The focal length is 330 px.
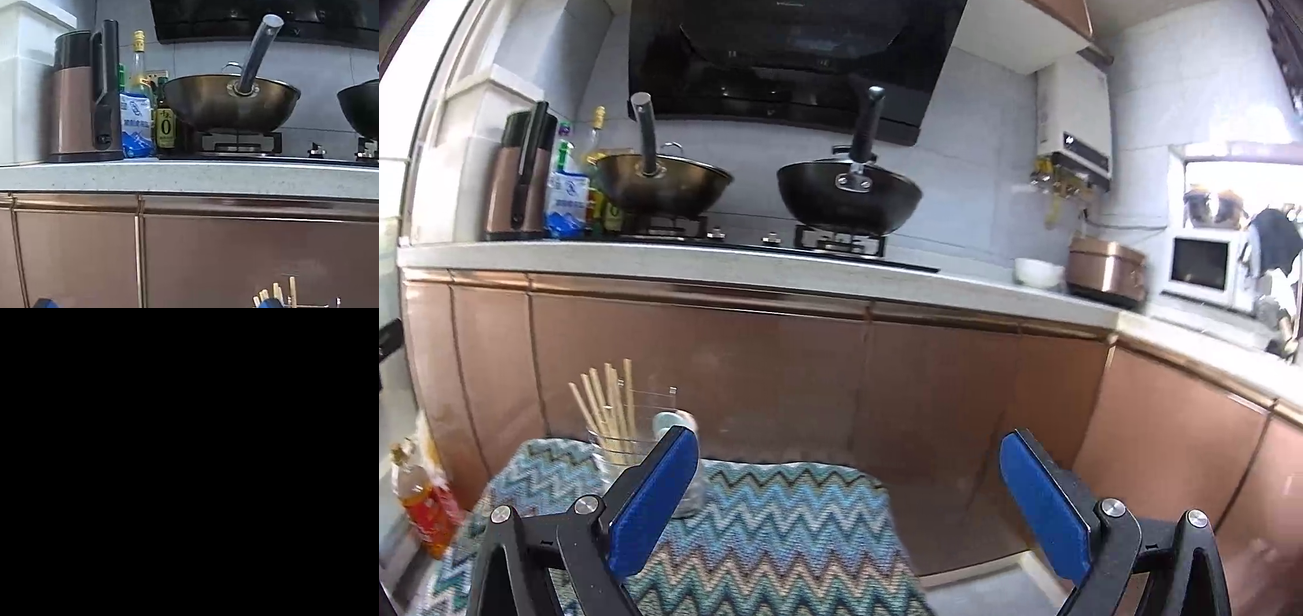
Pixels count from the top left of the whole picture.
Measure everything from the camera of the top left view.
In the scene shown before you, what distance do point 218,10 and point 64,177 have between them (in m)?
0.727

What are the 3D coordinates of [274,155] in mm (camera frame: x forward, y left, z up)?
(759, -202, 1)

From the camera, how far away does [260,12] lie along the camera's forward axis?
3.112ft

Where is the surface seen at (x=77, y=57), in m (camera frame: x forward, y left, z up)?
(0.579, 0.207, 0.191)

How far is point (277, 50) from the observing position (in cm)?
103.5

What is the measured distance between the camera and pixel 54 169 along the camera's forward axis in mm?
529

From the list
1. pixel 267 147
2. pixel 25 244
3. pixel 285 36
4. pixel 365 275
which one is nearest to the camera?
pixel 365 275

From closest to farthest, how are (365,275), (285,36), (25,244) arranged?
(365,275) < (25,244) < (285,36)

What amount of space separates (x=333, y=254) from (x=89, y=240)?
16.25 inches

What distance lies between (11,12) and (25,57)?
0.366 feet

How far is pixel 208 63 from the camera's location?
3.518 ft

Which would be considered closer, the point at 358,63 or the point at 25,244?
the point at 25,244

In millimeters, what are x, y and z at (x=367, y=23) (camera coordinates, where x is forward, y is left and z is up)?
(897, -586, 451)

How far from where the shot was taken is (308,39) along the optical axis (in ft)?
3.215

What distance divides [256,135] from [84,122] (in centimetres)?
43.2

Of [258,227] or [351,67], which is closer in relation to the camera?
[258,227]

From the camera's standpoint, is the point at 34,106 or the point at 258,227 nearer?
the point at 258,227

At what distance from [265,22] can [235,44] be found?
66.4 centimetres

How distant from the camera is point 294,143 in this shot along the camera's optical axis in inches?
40.97

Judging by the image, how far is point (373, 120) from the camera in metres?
0.669

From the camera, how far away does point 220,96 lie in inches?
26.03

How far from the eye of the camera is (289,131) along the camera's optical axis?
104.1cm

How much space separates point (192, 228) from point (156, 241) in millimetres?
64
